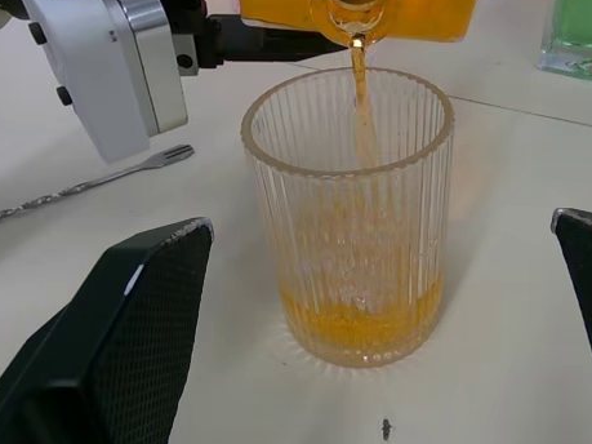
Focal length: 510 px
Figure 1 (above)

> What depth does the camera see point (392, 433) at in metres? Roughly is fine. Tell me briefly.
The camera is 0.18 m from point (392, 433).
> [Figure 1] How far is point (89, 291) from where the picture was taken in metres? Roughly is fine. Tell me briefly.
0.07 m, roughly.
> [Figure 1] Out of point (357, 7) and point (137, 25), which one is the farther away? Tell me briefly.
Point (357, 7), it's more distant.
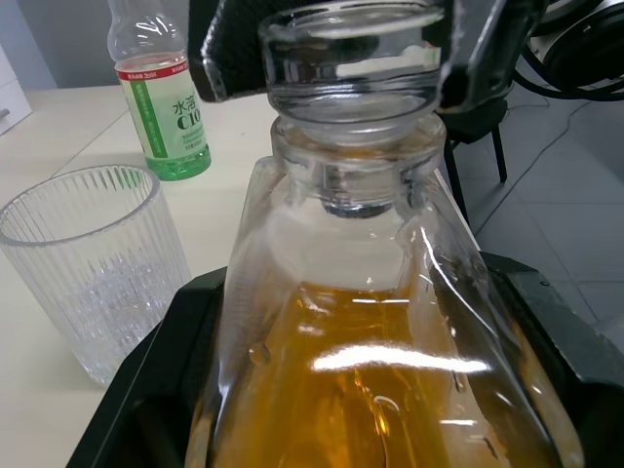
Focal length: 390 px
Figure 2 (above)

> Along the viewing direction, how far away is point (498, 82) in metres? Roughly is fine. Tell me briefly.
Somewhere near 0.06 m.
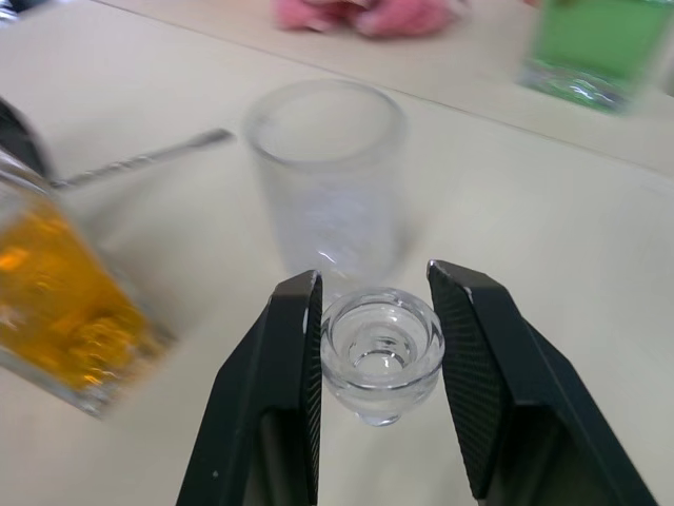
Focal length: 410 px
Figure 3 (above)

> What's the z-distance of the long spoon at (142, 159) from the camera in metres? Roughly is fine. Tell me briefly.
Estimated at 0.33 m.
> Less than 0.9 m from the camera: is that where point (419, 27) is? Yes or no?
yes
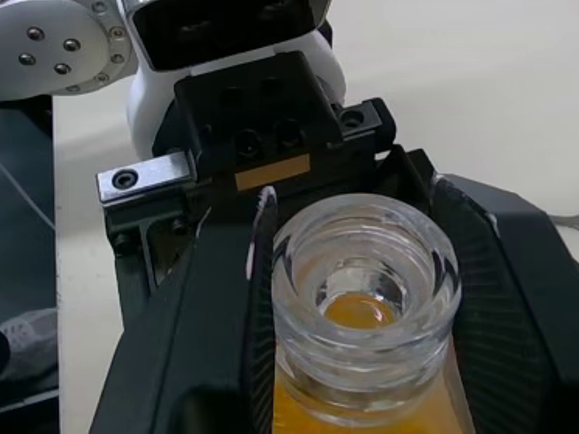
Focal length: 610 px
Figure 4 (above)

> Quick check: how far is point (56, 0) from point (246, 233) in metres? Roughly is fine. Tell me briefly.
Looks like 0.14 m.
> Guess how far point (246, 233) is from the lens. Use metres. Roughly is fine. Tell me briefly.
0.08 m from the camera.
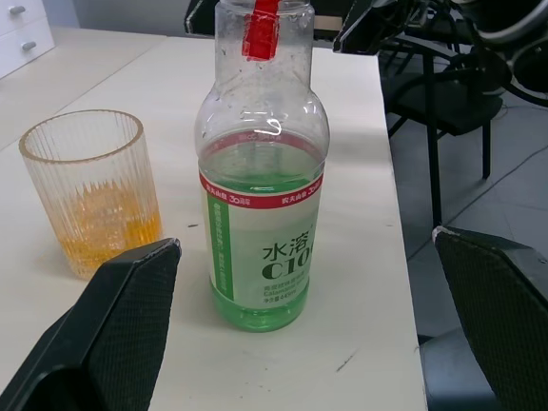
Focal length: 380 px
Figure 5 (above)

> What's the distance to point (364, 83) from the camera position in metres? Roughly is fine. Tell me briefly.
Depth: 0.54 m.
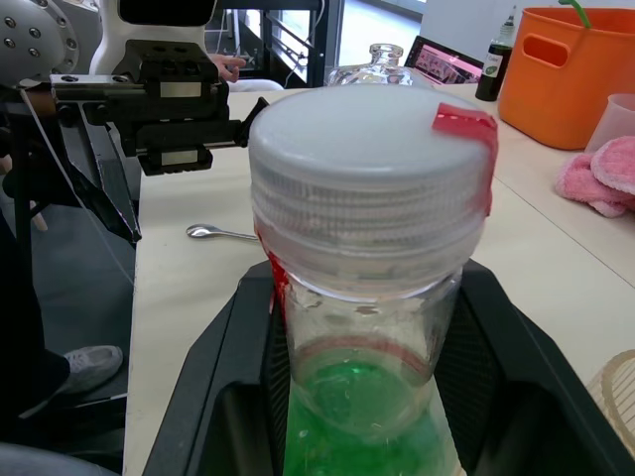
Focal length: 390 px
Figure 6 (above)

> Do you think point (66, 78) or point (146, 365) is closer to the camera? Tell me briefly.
Point (66, 78).
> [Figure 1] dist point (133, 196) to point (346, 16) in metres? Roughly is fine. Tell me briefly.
approx 0.18 m
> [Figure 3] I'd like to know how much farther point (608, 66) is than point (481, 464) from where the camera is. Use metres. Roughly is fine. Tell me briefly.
Roughly 0.24 m farther from the camera.
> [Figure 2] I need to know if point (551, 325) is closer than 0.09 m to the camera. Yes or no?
yes
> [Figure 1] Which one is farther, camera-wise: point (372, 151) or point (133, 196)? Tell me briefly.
It's point (133, 196).
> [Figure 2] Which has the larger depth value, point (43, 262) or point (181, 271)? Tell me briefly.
That's point (181, 271).
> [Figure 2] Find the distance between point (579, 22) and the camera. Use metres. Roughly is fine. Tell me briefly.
I'd say 0.25 m.
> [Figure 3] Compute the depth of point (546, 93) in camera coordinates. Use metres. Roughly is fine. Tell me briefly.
Somewhere near 0.35 m.
